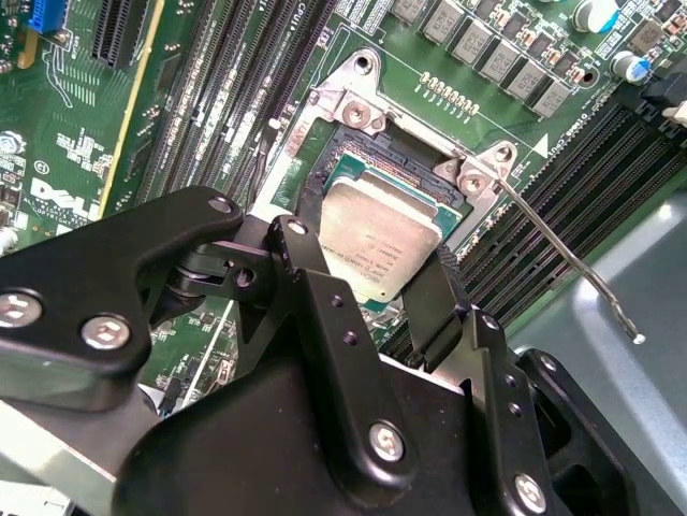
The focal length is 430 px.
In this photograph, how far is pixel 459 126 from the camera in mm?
139

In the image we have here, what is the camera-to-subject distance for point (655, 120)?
12.3 cm

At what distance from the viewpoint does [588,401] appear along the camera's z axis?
0.352 feet

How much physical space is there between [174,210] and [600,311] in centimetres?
15.7

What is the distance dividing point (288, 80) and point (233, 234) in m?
0.055

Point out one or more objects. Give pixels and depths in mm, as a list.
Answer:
- cpu (378,241): 148 mm

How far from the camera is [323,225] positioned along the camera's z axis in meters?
0.146

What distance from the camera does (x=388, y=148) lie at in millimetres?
141

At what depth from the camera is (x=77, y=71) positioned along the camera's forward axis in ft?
0.436

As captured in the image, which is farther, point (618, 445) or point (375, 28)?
point (375, 28)

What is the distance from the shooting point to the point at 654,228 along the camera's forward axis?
0.157m

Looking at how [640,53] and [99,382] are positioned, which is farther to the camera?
[640,53]

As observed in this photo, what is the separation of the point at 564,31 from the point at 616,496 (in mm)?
120

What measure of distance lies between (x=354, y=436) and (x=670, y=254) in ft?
0.486

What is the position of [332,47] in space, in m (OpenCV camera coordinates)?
(-0.003, -0.062, 0.127)

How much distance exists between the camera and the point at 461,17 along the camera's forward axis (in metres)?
0.118

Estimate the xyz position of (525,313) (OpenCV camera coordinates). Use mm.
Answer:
(79, 25, 183)

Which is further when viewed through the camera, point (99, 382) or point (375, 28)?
point (375, 28)
